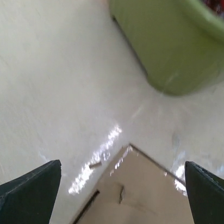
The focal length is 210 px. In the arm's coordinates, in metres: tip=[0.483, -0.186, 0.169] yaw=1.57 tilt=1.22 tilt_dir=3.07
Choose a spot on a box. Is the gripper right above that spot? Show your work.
Box: pixel (135, 216)
Spot straight below the gripper: (108, 181)
Error right in the image ~ 0.030 m
Error up in the image ~ -0.035 m
Image right, in the arm's axes = (cos(yaw), sin(yaw)) = (cos(1.57), sin(1.57)) = (0.001, 1.000)
Image up, in the arm's axes = (-sin(yaw), cos(yaw)) = (-1.000, 0.001)
Move = error right * image right + error up * image up = 0.030 * (0.001, 1.000) + (-0.035) * (-1.000, 0.001) = (0.035, 0.030) m
Goal = tip + move = (0.483, -0.186) + (0.035, 0.030) = (0.518, -0.156) m
Distance to move = sqrt(0.035**2 + 0.030**2) = 0.046 m
Lined up (within 0.02 m)? 0.046 >= 0.02, so no
